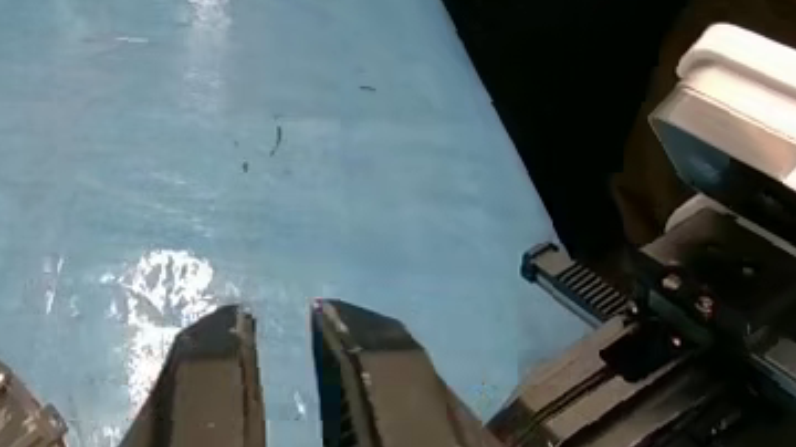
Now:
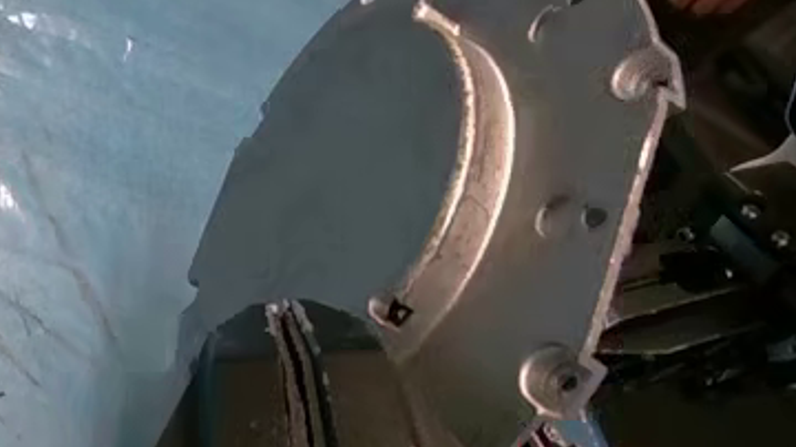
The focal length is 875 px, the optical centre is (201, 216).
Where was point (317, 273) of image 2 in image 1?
out of view
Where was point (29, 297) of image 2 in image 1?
out of view
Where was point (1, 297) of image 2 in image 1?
out of view
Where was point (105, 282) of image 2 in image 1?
out of view
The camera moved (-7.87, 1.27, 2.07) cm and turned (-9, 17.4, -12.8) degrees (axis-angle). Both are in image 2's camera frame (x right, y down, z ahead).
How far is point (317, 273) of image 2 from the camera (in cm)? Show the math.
In image 1: out of view, so can't triangulate
Depth by eye ≈ 11.9 cm
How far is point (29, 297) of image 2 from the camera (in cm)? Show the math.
In image 1: out of view, so can't triangulate
Depth by eye ≈ 19.1 cm
